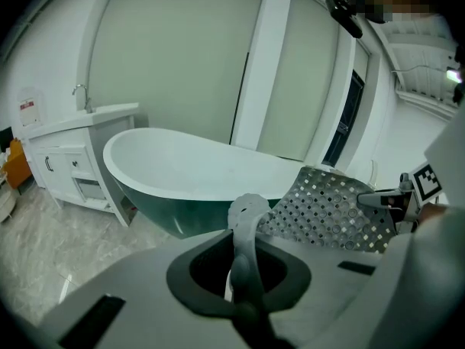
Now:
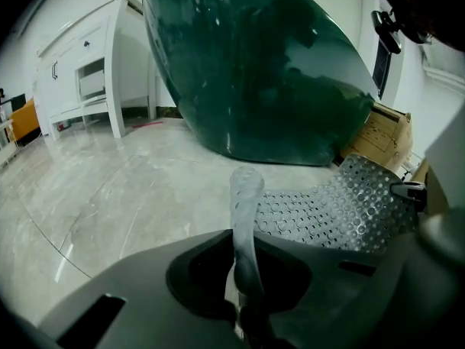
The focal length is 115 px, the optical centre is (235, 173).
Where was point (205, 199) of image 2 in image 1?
hidden
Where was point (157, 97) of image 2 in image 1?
hidden
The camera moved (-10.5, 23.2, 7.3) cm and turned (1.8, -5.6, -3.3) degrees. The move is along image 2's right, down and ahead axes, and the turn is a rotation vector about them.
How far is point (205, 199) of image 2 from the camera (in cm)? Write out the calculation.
Same point in image 1: hidden, so can't triangulate
Depth by eye: about 25.9 cm
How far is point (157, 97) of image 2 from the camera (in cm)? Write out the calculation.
Same point in image 1: hidden, so can't triangulate
Depth by eye: about 65.2 cm
